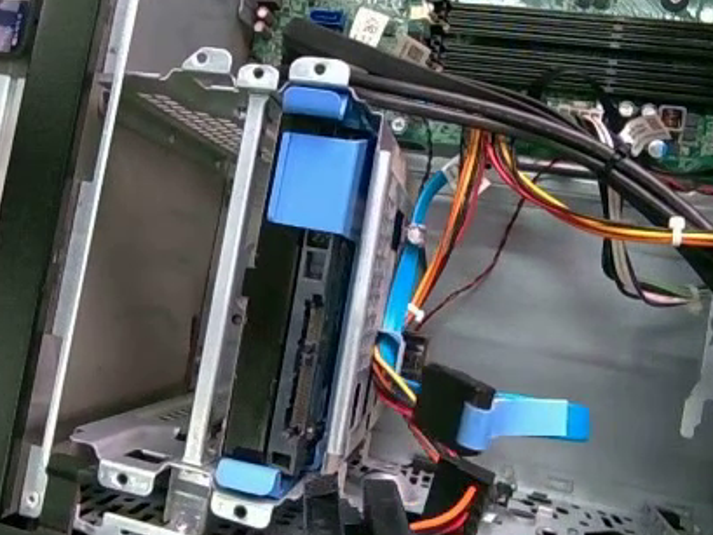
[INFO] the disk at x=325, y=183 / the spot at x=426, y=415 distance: 3 inches
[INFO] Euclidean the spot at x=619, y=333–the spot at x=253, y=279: 8 inches
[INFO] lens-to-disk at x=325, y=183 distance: 7 inches
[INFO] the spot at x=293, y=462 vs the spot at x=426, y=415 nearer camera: the spot at x=293, y=462
